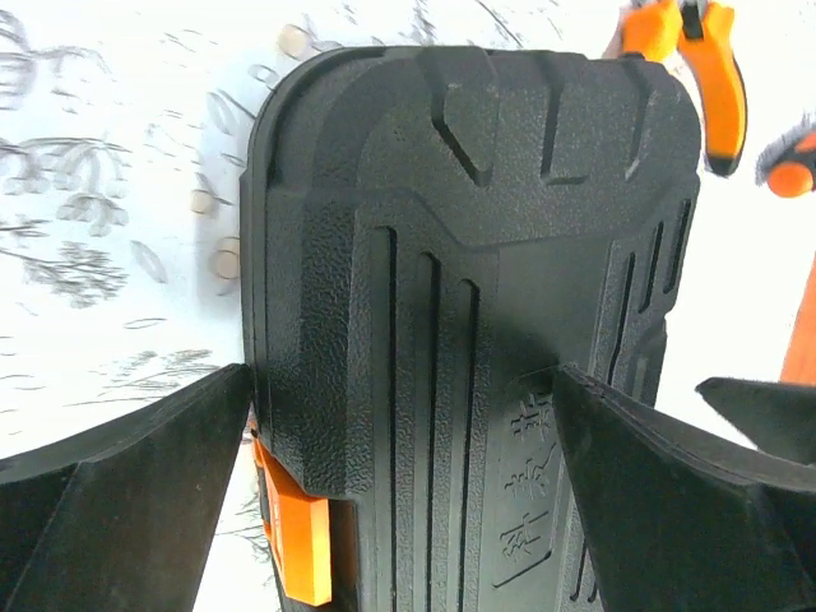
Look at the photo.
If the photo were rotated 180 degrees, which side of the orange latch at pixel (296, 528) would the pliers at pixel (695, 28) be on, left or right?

left

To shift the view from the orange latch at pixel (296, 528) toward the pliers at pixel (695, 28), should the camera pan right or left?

right

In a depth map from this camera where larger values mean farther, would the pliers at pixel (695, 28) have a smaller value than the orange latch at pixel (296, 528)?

no

